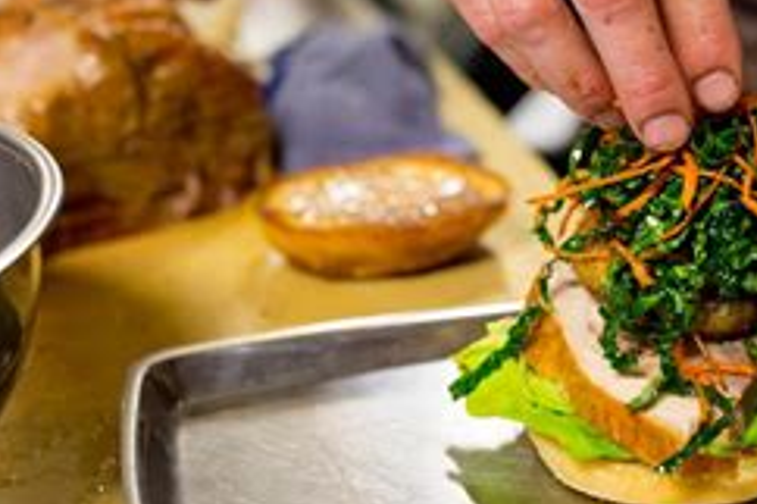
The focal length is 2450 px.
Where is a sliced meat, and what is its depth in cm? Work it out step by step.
Location: (608, 383)
Edges: (542, 317), (689, 436)
Size in pixels = sqrt((689 - 542)**2 + (436 - 317)**2) = 189 px
Physical size ~ 7.2 cm
Depth = focal length * physical size / size in pixels = 2450 * 7.2 / 189 = 93.3 cm
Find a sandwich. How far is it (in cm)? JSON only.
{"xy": [677, 333], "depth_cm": 93.8}
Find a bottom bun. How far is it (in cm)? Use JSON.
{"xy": [674, 486], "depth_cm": 92.9}
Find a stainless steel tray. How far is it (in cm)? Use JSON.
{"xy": [436, 480], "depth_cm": 94.6}
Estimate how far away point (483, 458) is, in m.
0.966
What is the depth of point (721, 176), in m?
0.933
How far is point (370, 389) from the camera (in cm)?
101.2
